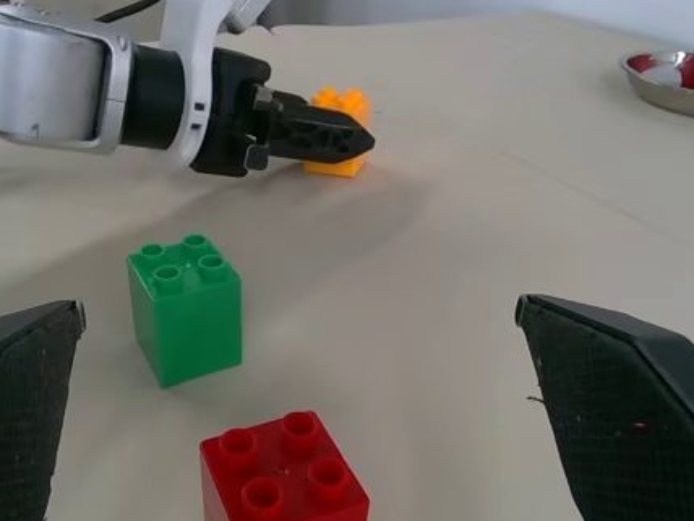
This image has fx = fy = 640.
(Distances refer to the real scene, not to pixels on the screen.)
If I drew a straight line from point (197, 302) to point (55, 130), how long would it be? It comes to 115 mm.
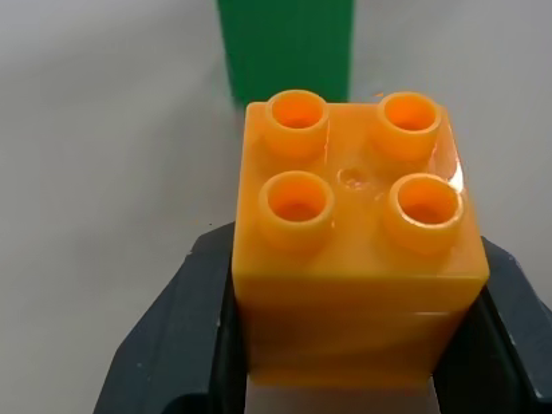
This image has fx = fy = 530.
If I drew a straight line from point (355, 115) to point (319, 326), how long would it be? It comes to 35 mm.
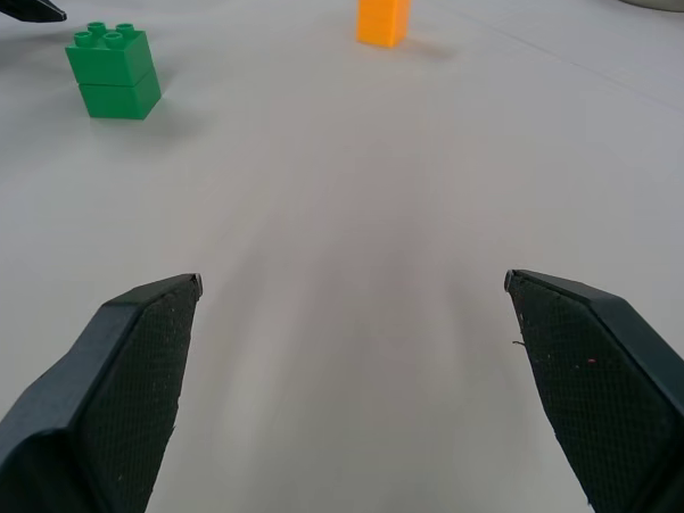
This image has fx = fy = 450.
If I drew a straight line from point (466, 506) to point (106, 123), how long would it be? It comes to 248 mm.
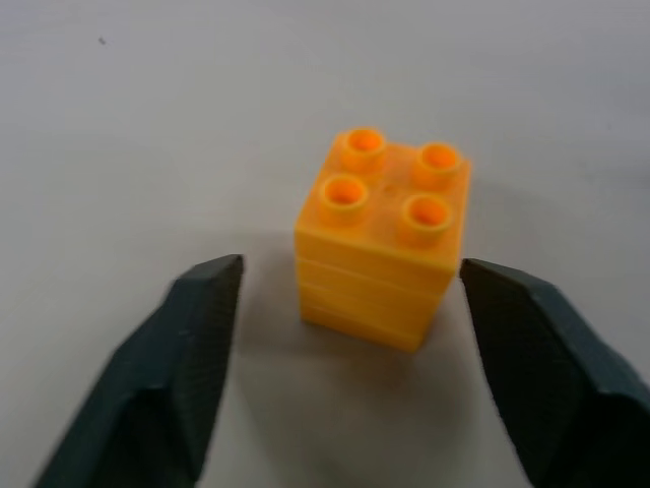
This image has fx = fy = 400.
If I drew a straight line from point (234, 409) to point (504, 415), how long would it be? It comes to 57 mm.
